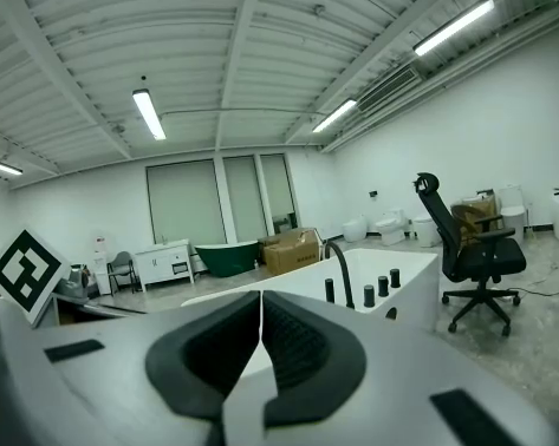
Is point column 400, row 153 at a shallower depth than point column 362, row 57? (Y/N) N
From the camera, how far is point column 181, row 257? About 9.8 ft
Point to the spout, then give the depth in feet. column 346, row 284, 2.1 ft
